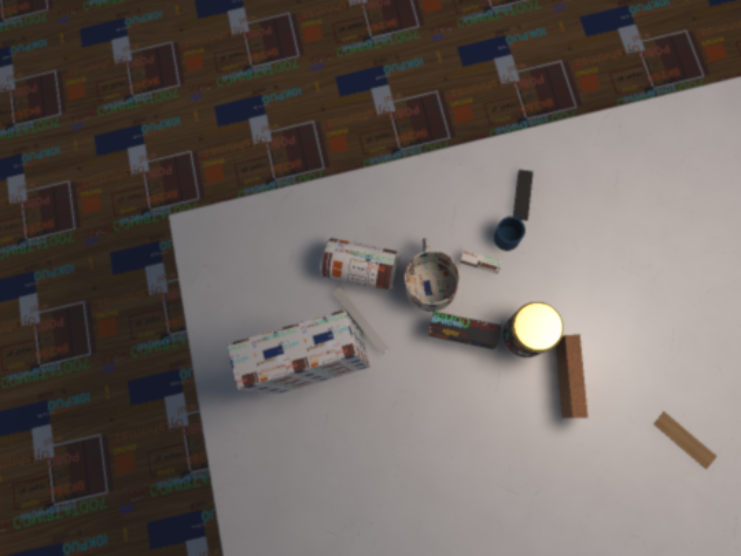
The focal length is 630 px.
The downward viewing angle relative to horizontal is 77°.
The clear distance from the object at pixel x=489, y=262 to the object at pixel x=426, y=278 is 20 millimetres.
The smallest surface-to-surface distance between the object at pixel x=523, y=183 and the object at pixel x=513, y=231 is 13 millimetres.
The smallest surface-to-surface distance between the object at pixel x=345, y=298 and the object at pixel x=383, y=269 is 14 millimetres.
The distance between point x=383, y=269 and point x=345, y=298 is 95 millimetres.
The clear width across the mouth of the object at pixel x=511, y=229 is 39 millimetres.
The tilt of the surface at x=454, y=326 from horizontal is 0°.
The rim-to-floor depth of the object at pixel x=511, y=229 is 44 millimetres.
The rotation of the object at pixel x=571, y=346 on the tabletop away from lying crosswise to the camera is 89°.
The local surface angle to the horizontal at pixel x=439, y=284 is 0°.
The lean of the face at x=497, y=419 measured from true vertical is 90°.
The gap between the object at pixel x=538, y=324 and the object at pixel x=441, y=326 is 10 millimetres.
